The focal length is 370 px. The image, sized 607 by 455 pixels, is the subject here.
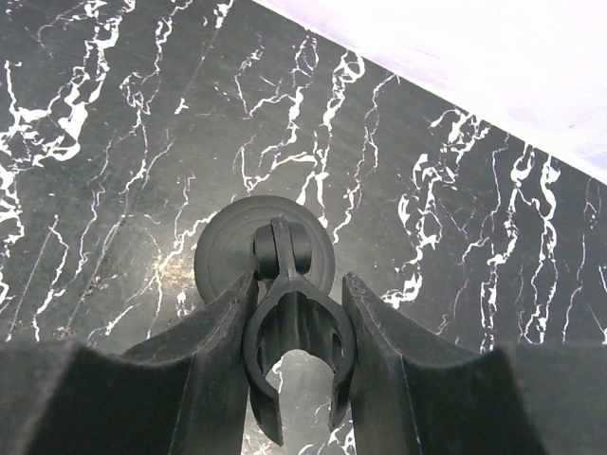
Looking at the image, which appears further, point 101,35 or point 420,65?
point 420,65

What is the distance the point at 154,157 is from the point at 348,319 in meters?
0.26

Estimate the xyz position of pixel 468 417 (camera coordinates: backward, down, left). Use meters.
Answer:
(-0.042, 0.021, -0.019)

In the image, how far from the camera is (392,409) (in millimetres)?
64

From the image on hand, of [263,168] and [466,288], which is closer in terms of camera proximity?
[263,168]

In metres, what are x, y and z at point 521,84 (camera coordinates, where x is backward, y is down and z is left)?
(-0.355, -0.141, -0.209)

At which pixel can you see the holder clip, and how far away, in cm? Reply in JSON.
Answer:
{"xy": [296, 318], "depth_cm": 13.3}

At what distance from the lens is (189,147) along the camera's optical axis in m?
0.32

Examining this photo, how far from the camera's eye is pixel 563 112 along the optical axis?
0.37 m

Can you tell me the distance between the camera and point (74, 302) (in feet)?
0.92

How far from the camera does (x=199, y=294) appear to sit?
0.995 feet

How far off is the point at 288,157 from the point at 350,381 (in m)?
0.26

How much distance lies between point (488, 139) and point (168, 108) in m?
0.33

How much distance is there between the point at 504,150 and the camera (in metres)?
0.41

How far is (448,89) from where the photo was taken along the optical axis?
38.8 cm

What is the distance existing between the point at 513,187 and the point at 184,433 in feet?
1.41

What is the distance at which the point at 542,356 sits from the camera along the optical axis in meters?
0.03

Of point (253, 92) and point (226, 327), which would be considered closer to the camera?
point (226, 327)
